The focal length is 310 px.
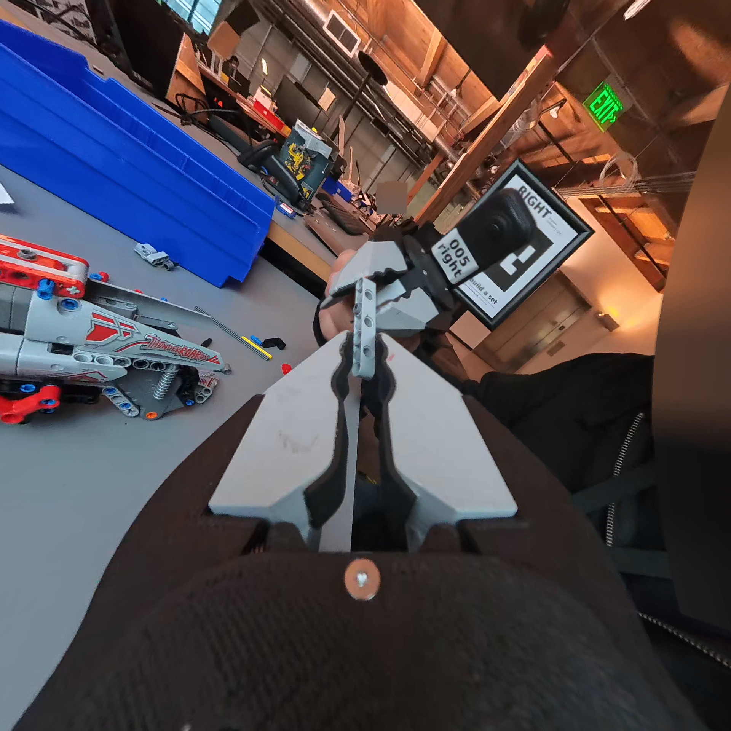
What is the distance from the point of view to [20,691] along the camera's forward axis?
0.359ft

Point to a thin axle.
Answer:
(237, 336)

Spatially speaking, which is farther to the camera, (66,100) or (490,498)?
(66,100)

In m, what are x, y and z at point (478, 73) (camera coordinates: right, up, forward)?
(1.193, 3.094, 3.251)

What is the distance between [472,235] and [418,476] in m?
0.24

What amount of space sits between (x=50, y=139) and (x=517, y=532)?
1.546 ft

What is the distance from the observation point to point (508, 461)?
0.244 ft

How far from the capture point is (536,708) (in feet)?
0.12

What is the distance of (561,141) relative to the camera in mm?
4299

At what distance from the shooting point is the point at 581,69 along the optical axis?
9.777 ft

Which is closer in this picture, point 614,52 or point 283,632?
point 283,632

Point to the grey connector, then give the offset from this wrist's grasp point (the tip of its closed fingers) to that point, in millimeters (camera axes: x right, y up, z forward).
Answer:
[154, 253], offset (-233, 109, 187)

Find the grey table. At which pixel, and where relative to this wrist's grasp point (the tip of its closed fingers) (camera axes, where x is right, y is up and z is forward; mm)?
(99, 494), offset (-142, -84, 12)

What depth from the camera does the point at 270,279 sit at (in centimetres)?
53.5

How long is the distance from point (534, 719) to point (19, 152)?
1.656 feet

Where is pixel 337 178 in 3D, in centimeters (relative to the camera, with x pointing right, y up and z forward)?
(-24.0, 157.8, 259.2)

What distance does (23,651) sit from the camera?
11.6cm

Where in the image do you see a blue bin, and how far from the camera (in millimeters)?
(118, 150), 300 millimeters

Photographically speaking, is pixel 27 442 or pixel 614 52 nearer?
pixel 27 442

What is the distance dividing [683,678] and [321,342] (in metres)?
0.33

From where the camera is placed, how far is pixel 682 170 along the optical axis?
316.4 cm
